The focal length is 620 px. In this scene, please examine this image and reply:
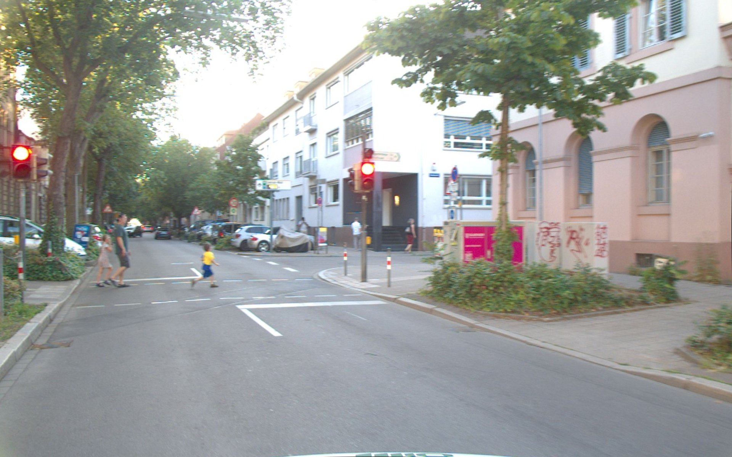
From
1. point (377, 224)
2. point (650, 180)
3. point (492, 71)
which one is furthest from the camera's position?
point (377, 224)

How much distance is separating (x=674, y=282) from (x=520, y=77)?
483cm

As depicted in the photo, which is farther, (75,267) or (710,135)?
(75,267)

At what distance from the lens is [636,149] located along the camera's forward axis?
16.1m

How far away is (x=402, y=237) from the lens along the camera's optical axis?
35.3 metres

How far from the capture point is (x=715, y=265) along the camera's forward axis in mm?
13696

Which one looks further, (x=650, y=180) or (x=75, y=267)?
(x=75, y=267)

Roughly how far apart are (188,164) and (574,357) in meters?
68.3

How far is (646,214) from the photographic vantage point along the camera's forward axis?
1606cm

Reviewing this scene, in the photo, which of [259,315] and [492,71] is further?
[259,315]

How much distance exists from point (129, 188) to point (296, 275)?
40.6 m

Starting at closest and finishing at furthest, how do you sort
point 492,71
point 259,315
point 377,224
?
point 492,71, point 259,315, point 377,224

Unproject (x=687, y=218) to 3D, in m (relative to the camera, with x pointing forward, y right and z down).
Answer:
(14.54, 7.46, -0.14)

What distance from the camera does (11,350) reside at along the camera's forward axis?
7.38 meters

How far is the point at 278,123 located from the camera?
5440 centimetres

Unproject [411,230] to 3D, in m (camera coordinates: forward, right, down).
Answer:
(31.62, 2.02, 0.31)

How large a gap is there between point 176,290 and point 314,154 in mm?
29815

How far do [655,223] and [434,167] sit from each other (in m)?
18.5

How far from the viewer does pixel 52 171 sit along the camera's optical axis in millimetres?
14945

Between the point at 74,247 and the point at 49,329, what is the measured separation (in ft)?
39.2

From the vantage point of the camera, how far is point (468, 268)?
39.5 ft

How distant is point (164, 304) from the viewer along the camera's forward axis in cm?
1251

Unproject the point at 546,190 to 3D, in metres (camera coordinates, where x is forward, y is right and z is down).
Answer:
(19.45, 5.52, -1.04)
